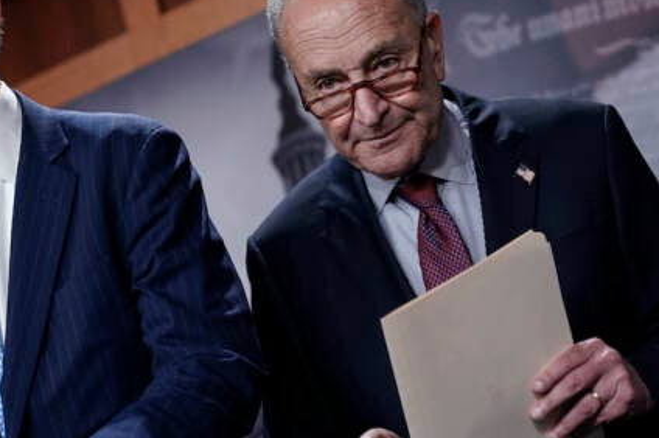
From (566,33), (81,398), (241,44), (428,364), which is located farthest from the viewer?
(241,44)

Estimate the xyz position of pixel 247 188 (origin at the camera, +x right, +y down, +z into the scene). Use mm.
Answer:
(-227, -84, 3886)

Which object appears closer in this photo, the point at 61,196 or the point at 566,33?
the point at 61,196

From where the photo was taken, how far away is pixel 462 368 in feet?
5.36

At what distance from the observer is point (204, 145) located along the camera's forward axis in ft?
13.1

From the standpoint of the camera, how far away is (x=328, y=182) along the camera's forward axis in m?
2.20

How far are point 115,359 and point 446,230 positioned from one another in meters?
0.52

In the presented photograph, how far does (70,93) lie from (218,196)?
0.74 m

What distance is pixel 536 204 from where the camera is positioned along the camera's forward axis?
206 cm

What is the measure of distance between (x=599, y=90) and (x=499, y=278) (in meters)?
1.70

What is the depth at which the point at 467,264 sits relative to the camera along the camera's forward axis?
202cm

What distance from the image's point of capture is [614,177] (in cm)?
207

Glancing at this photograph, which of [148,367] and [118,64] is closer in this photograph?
[148,367]

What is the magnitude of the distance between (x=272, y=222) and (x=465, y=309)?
0.67m

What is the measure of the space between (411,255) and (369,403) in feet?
0.77

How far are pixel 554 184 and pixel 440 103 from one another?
0.74ft

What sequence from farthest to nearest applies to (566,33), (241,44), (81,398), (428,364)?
(241,44), (566,33), (81,398), (428,364)

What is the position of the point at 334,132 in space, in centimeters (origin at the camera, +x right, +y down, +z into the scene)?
(1, -13, 213)

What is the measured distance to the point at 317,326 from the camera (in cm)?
212

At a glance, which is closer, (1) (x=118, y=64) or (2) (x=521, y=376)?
(2) (x=521, y=376)

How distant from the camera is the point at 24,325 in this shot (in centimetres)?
192

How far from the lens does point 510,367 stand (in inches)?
66.2

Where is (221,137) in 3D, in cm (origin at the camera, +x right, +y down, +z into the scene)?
(-30, -23, 394)
